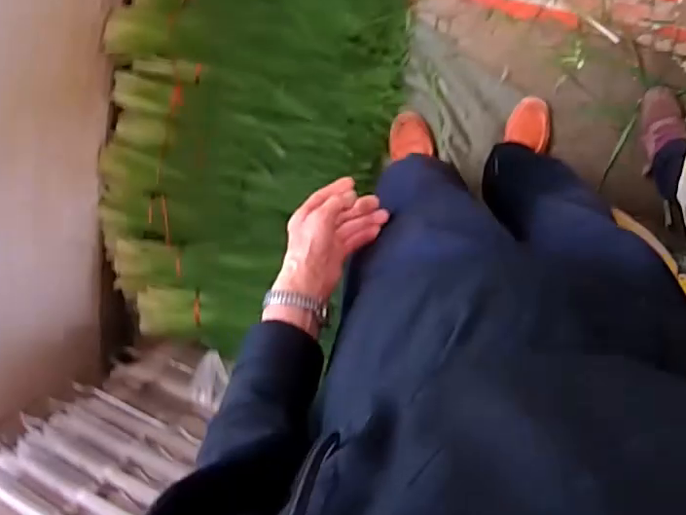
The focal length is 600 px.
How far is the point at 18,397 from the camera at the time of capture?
3.061 feet

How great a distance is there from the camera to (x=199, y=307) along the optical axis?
4.190 feet

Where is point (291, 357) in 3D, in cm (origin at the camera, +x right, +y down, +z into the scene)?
(-4.1, 8.0, 47.4)

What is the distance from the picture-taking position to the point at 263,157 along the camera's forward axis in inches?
46.81

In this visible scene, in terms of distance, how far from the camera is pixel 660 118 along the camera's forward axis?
3.535 feet

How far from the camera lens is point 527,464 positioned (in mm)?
214

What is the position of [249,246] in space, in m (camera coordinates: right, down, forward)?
(-0.193, -0.021, 1.233)

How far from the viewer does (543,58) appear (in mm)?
1132

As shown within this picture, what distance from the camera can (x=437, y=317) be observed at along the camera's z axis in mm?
422

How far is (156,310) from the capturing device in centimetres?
123.5

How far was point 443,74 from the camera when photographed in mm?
1175
